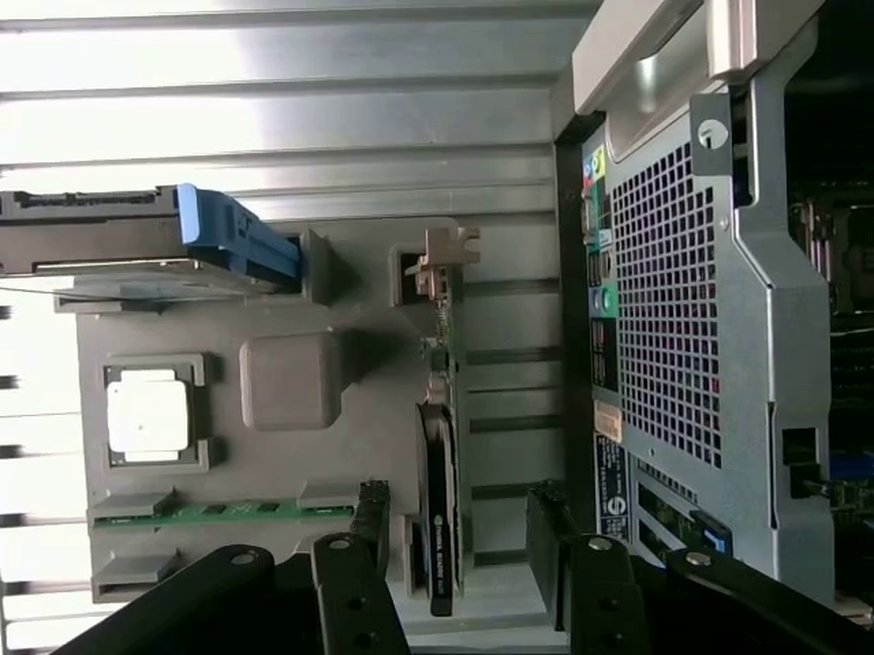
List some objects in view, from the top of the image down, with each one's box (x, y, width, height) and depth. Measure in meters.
silver computer case: [553, 0, 281, 603]; 0.167 m
hard drive: [0, 184, 302, 118]; 0.152 m
green RAM stick: [94, 499, 260, 29]; 0.289 m

